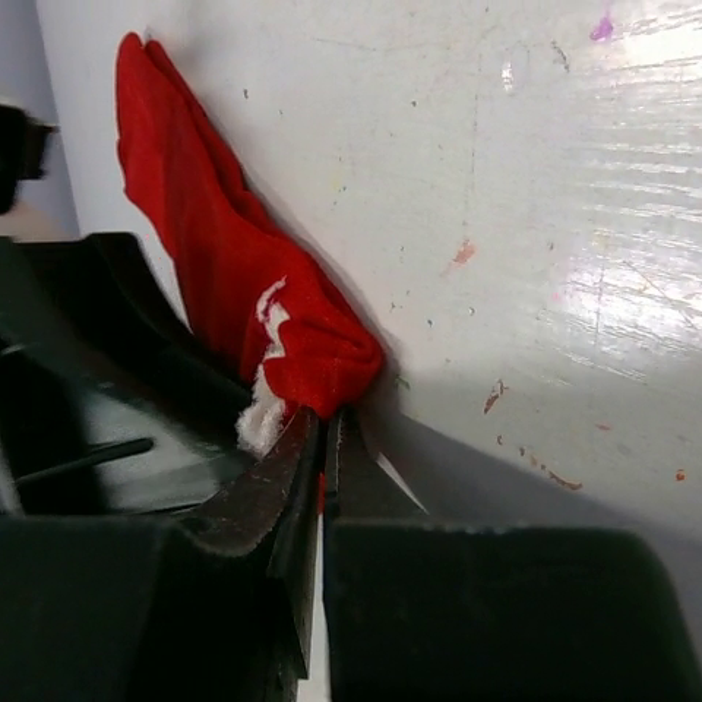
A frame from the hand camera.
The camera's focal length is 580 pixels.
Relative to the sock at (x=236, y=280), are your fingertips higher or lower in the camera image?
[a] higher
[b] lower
b
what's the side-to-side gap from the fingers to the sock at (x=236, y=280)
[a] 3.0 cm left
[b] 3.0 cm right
a
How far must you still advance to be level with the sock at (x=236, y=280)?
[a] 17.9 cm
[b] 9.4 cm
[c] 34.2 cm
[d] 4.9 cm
d
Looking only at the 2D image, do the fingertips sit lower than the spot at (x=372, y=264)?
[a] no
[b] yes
b
